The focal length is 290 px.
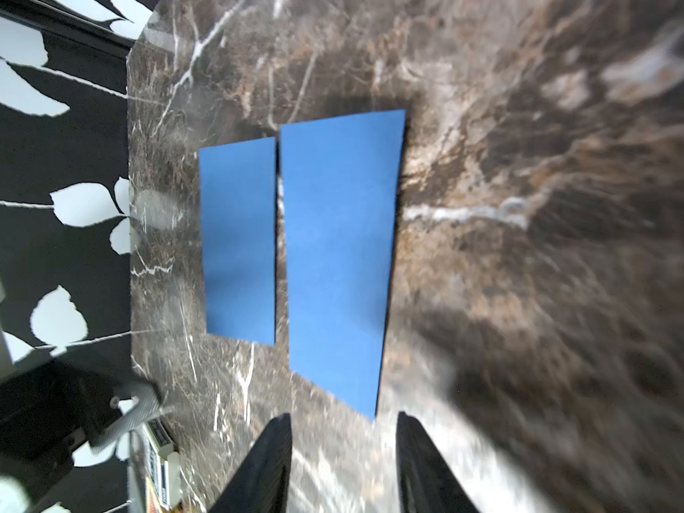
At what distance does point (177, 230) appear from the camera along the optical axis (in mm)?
327

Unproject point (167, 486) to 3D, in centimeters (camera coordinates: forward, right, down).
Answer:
(33.8, -21.1, 26.0)

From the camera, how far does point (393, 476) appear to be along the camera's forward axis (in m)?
0.120

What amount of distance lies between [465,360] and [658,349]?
0.151ft

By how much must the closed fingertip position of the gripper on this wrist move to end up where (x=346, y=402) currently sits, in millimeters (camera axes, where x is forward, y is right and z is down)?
(44, 2, 13)

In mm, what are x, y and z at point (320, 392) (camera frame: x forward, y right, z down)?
(153, -12, 68)

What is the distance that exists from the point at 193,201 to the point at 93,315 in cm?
47.1

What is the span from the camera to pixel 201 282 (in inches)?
10.86

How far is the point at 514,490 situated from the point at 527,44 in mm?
124

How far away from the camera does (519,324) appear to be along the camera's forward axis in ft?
0.283

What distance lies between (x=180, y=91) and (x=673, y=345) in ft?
1.255

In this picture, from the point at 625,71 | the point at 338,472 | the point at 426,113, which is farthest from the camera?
the point at 338,472

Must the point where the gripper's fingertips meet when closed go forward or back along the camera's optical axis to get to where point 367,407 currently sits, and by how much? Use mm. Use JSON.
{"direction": "forward", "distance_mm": 35}

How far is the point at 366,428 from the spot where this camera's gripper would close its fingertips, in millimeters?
44

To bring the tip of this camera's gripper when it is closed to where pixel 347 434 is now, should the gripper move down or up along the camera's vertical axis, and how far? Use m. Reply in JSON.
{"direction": "down", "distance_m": 0.029}

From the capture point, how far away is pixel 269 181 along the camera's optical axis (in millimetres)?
173

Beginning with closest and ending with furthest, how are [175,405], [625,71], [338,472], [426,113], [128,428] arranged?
[625,71], [426,113], [338,472], [128,428], [175,405]

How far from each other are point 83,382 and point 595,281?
10.38 inches

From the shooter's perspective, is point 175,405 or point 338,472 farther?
point 175,405

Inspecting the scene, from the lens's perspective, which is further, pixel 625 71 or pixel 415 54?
pixel 415 54

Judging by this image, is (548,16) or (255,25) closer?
(548,16)

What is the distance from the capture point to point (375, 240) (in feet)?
0.391

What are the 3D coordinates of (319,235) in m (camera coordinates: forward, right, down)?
(0.144, -0.011, -0.010)

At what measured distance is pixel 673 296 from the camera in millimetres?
65

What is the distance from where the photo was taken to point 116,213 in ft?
1.833

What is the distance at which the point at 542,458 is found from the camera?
0.272 ft

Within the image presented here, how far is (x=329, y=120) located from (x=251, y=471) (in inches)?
5.03
